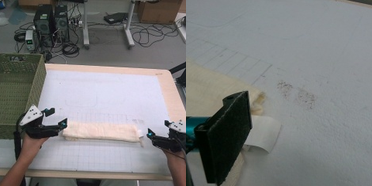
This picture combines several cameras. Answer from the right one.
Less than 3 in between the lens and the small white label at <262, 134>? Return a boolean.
False

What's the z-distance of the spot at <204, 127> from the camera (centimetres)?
6.9

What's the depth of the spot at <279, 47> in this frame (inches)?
10.0

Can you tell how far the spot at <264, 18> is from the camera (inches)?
12.6

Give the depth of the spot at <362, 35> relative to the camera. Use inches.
10.5

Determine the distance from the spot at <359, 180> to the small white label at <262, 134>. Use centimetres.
8.8

